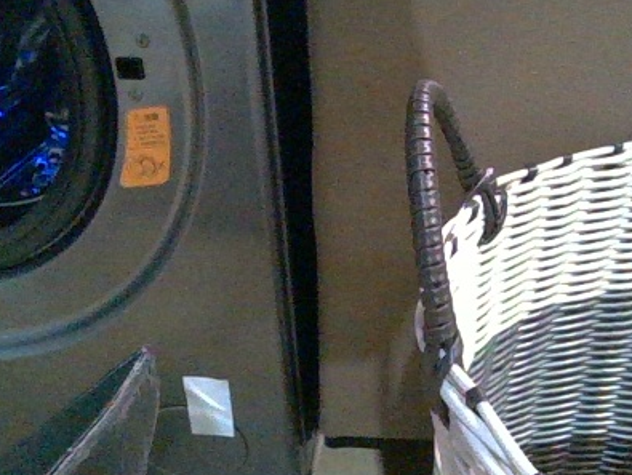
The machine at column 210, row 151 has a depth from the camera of 0.456 m.
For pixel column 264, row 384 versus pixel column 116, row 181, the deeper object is pixel column 264, row 384.
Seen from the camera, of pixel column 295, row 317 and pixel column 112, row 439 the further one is pixel column 295, row 317.
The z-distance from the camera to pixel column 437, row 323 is 0.225 m.
